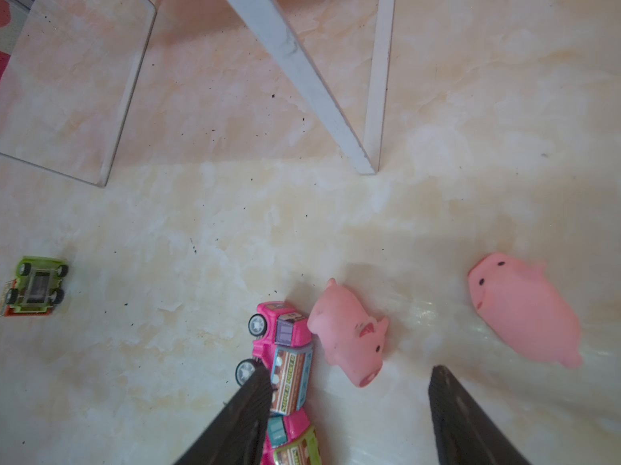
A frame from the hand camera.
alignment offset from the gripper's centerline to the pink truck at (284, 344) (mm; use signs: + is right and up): (-35, -28)
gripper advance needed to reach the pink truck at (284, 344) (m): 0.041
